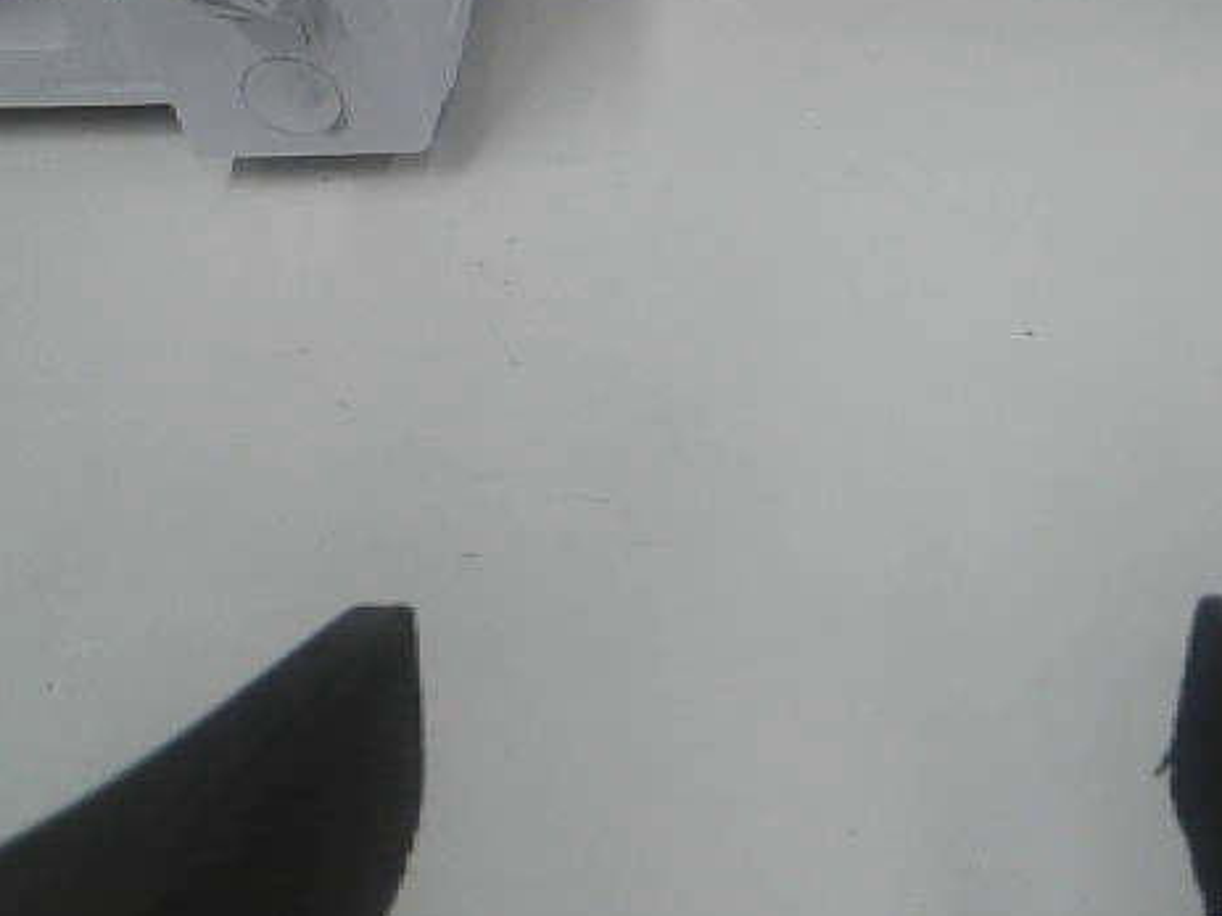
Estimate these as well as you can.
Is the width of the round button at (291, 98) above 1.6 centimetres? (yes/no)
yes
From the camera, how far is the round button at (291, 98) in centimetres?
50.4 centimetres
